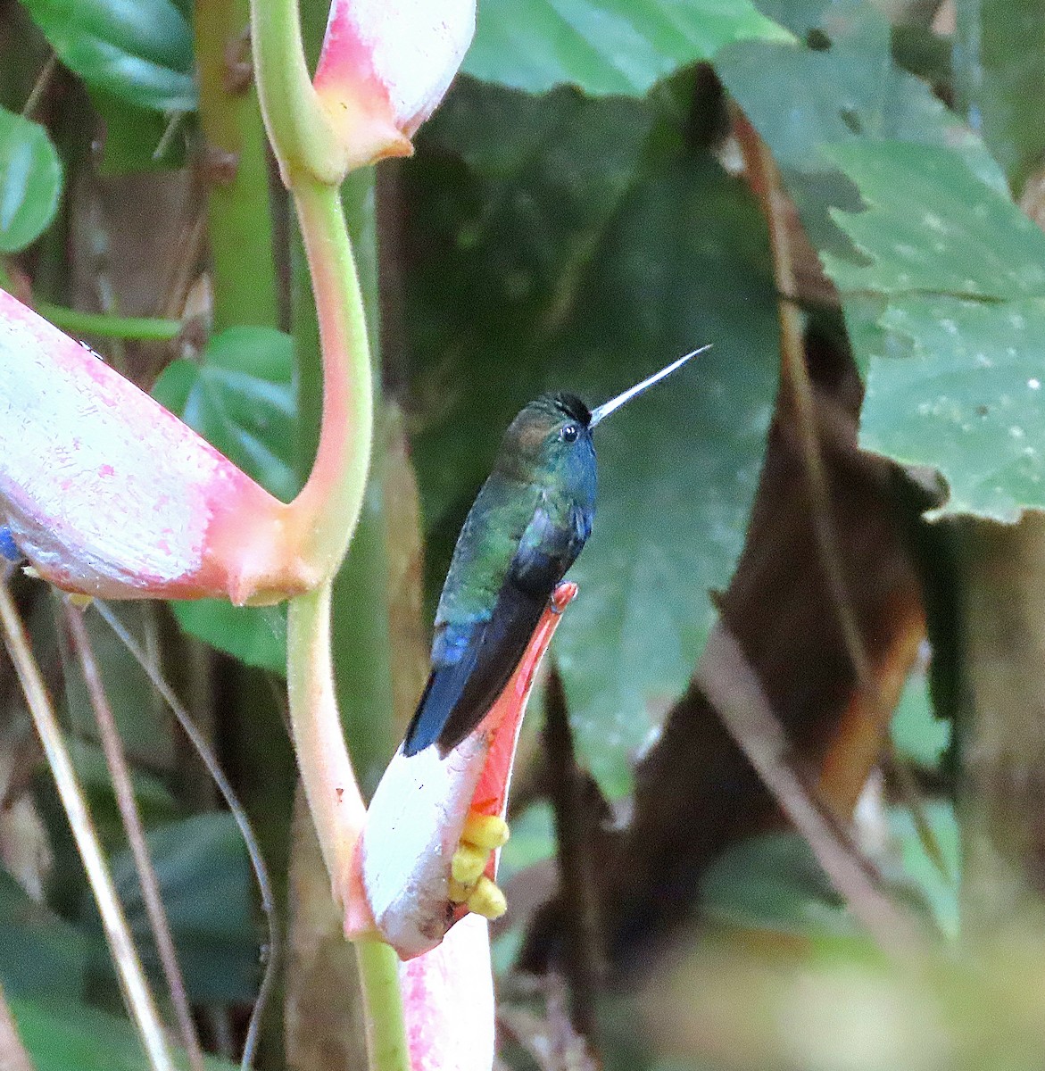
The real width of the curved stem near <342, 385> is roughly 1.0cm.
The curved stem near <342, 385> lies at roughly 41.5cm from the camera.
